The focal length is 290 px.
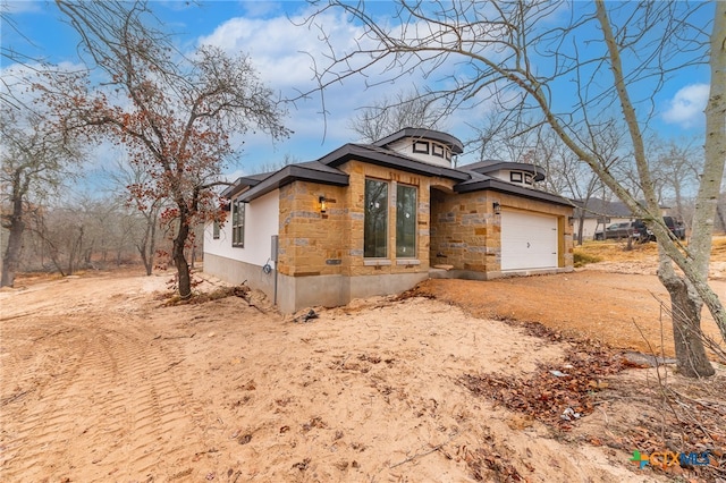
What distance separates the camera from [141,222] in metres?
19.8

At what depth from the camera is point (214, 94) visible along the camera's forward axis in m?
7.84

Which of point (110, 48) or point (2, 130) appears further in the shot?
point (2, 130)

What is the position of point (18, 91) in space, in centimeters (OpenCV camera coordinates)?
(-332, -145, 283)

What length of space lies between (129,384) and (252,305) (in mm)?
4309

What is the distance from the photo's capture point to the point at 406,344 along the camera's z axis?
430 centimetres

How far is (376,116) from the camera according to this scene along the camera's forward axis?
277 cm

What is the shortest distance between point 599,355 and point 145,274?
2166 cm

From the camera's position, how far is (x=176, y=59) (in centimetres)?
316

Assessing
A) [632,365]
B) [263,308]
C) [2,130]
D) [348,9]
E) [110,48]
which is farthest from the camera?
[263,308]

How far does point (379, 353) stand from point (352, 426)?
1513 mm

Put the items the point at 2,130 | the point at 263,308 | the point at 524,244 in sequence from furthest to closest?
the point at 524,244
the point at 263,308
the point at 2,130

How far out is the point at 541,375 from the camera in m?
3.39

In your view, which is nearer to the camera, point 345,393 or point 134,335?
point 345,393

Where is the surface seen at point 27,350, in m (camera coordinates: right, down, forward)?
(-5.30, 1.73, 4.64)

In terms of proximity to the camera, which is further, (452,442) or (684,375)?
(684,375)

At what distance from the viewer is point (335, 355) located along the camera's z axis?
13.2 feet

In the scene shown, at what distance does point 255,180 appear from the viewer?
9.96 metres

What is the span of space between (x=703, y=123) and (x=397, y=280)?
580cm

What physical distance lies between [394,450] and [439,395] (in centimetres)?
89

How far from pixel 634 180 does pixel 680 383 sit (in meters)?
2.03

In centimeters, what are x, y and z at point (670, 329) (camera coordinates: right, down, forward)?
(494, 141, 471)

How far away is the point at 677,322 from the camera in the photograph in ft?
9.15
